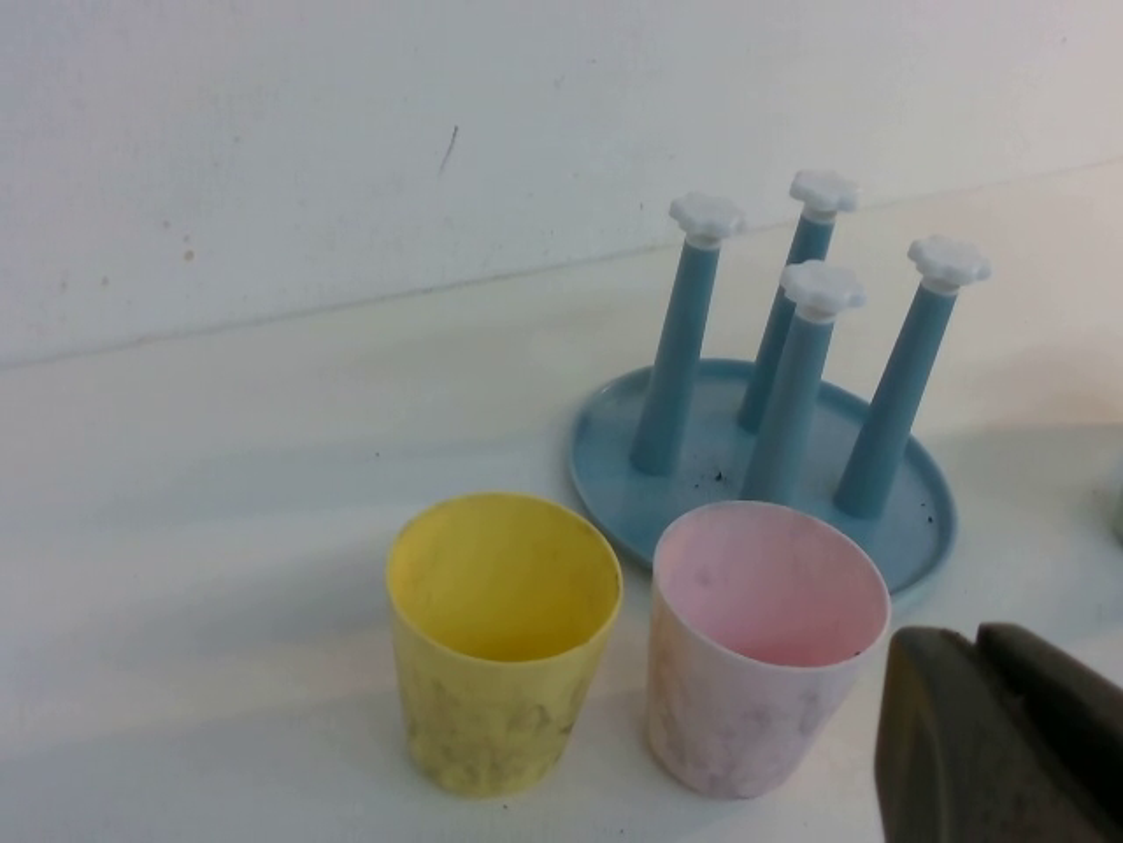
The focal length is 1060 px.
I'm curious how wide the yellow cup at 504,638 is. I'd put it at 2.7 in.
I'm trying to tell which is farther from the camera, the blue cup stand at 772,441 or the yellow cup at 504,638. The blue cup stand, it's more distant.
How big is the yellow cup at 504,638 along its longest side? Approximately 3.9 in.
